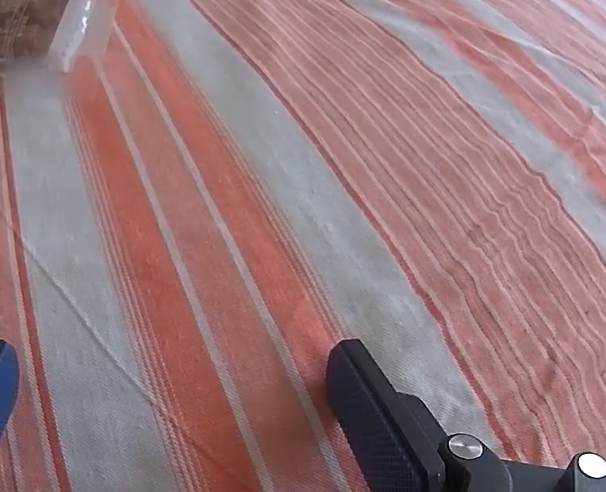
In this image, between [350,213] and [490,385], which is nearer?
[490,385]

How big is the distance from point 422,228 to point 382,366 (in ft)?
0.170

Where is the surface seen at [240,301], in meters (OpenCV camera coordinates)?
(-0.017, 0.015, 0.137)

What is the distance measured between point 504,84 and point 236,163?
0.490 feet

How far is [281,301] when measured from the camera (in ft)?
0.455

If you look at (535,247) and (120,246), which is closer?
(120,246)

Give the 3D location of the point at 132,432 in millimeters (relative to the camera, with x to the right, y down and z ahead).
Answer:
(-40, 47, 110)

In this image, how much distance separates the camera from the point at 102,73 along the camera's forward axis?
0.195m

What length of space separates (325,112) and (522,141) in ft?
0.297

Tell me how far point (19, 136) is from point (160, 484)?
0.142 m

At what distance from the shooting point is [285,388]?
12.3 cm

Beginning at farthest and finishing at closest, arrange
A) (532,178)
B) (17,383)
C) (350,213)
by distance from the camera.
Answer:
1. (532,178)
2. (350,213)
3. (17,383)

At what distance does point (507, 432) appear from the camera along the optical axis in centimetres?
12.3

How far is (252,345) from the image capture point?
0.425ft

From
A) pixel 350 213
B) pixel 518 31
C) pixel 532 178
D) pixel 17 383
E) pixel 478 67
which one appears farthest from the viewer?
pixel 518 31

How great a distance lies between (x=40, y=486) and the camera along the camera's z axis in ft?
0.316

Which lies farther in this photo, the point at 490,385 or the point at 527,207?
the point at 527,207

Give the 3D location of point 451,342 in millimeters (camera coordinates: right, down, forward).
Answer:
(45, 28, 138)

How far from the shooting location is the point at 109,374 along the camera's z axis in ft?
0.386

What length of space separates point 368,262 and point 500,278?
0.153 feet

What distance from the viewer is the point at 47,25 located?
0.172 m

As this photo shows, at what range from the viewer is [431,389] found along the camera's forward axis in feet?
0.420

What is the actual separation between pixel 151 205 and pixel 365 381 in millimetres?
91
